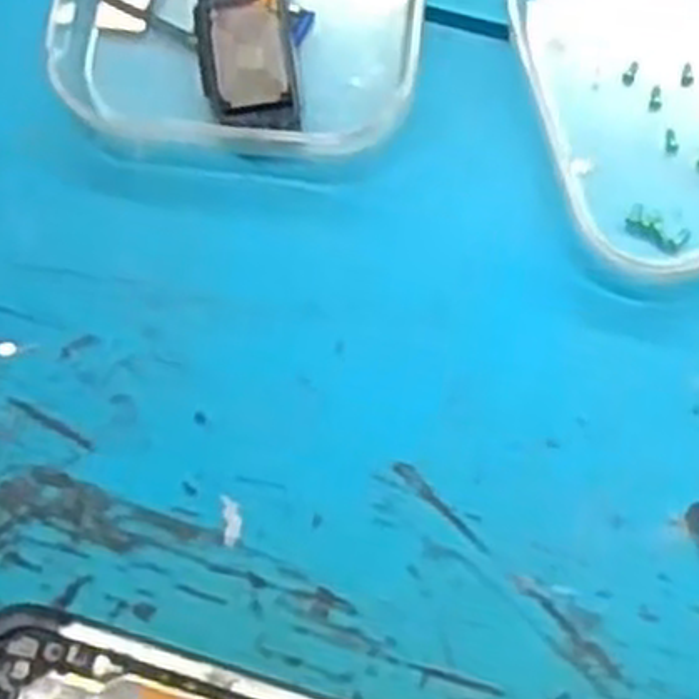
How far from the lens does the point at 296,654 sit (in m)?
0.20

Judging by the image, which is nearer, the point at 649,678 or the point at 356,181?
the point at 649,678

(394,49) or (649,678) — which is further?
(394,49)

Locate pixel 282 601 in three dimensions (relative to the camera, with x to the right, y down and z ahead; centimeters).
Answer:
(-1.0, 3.8, 20.1)

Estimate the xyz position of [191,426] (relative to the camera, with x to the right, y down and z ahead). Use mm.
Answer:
(-25, 12, 208)

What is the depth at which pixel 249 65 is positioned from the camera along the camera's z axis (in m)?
0.21

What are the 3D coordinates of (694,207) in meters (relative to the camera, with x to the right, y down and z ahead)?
(0.059, -0.024, 0.210)

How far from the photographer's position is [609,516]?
0.20 meters

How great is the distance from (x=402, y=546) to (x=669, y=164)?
0.08m

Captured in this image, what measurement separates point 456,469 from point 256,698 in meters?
0.04

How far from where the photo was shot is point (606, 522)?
20.0cm

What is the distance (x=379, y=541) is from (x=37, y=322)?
0.07 meters

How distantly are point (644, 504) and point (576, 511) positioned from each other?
11 millimetres

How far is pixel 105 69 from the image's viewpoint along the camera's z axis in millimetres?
220

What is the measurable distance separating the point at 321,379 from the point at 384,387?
1.0 cm

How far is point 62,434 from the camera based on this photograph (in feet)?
0.69

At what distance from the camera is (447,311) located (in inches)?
8.24

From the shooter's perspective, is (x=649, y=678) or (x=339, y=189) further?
(x=339, y=189)

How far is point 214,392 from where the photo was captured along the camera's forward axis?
0.688ft

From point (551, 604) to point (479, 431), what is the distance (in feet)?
0.09

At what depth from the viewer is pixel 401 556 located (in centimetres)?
20.1
